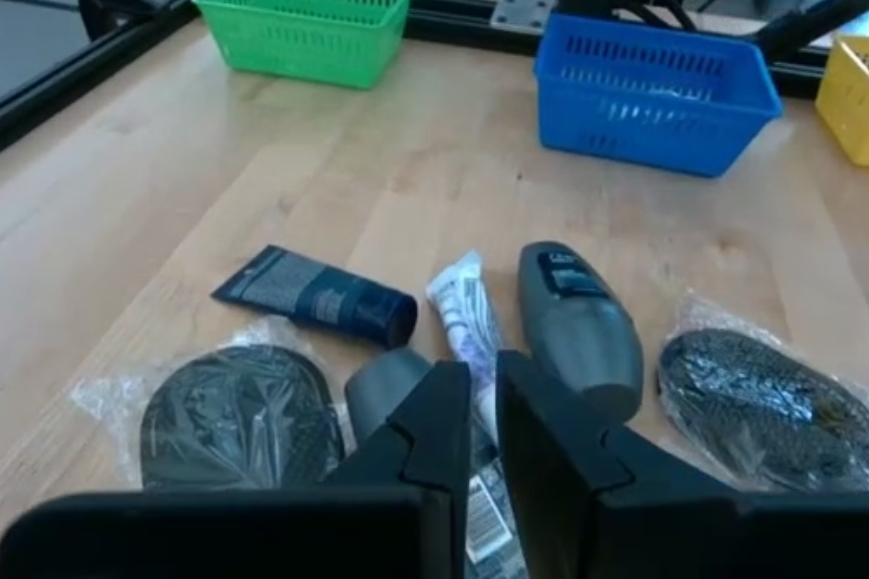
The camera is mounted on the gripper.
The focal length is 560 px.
Is the grey bottle @ (x=577, y=324) positioned less than 10 cm from the arm's fingertips?
(1) No (2) Yes
Answer:
(1) No
Current distance from fingertips to the small dark tube @ (x=287, y=284)?
(1) 10.7 cm (2) 18.3 cm
Answer:
(2) 18.3 cm
